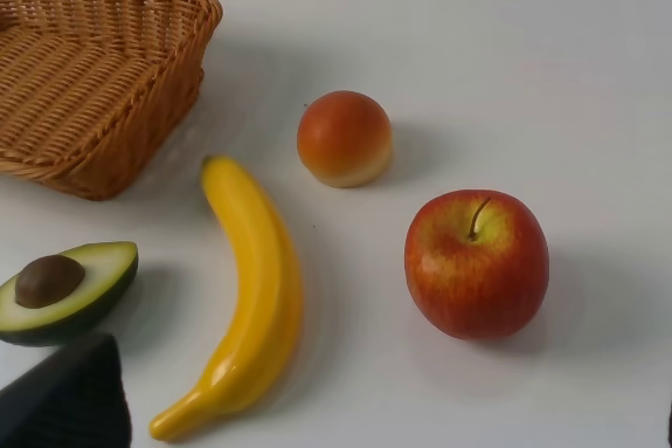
Judging by the image, how wide do you think the apple is? Reply in plain English.
Answer:
The span of the apple from edge to edge is 7.4 cm.
Guess how far the apple is from the lens. Reply in plain English.
Answer:
Along the camera's viewing axis, the apple is 35.0 cm out.
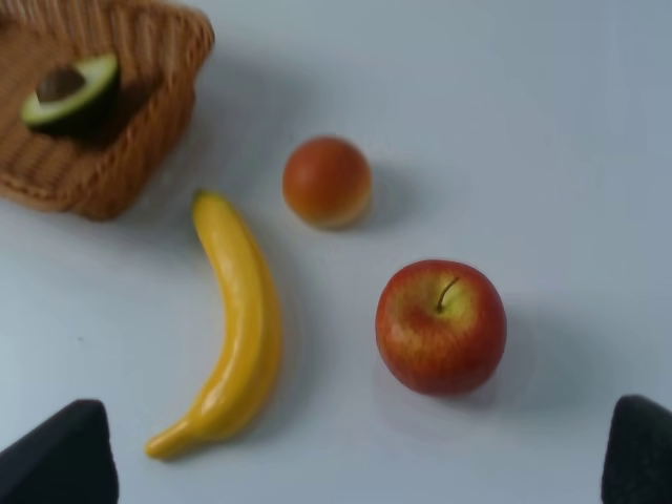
Judging by the image, how wide do you think the avocado is? Reply in plain English.
Answer:
The span of the avocado from edge to edge is 5.1 cm.
Guess how far the avocado is from the lens. Reply in plain English.
Answer:
Along the camera's viewing axis, the avocado is 47.5 cm out.
